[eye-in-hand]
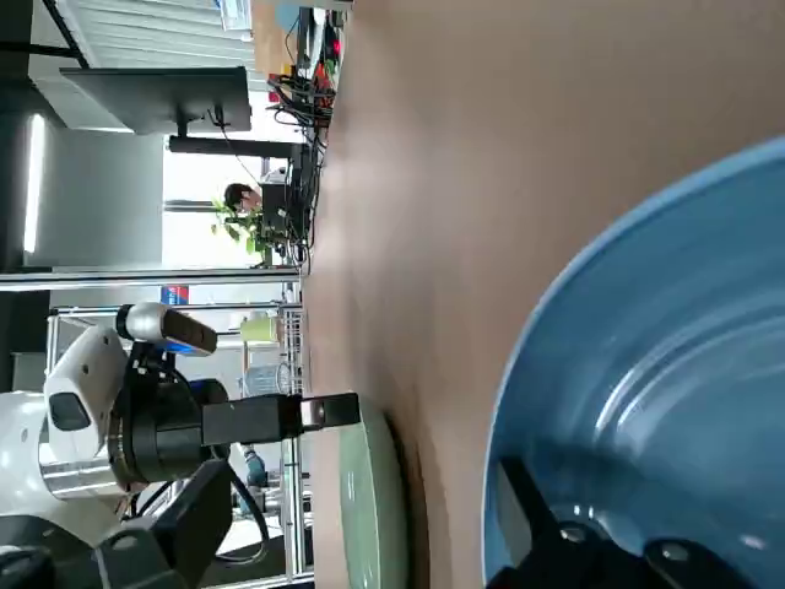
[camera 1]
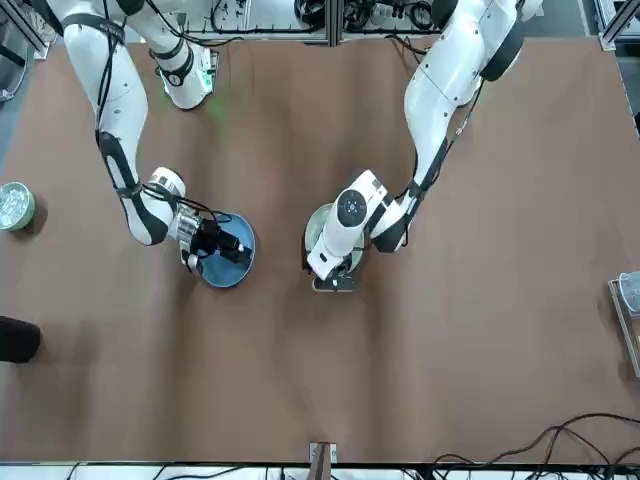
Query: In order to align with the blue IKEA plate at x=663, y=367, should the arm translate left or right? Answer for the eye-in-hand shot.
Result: Right
